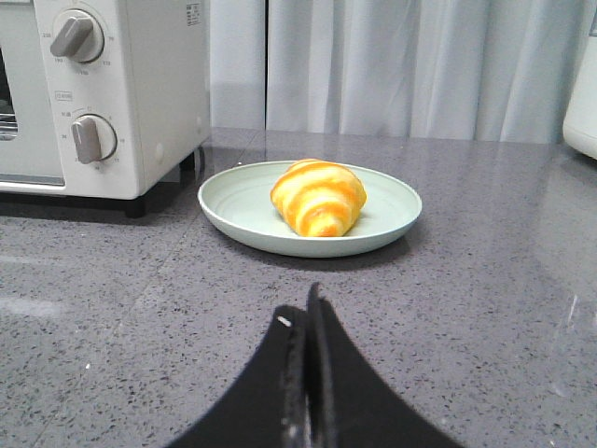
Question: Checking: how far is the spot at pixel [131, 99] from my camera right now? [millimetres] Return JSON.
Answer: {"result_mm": 350}

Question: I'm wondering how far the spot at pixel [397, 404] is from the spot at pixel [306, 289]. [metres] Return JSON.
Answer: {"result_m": 0.235}

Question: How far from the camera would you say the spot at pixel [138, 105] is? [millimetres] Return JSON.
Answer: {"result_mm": 360}

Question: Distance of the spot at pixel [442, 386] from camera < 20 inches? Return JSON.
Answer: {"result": true}

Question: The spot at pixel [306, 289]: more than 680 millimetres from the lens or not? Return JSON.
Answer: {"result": false}

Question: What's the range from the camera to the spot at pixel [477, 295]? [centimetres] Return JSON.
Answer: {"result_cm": 30.7}

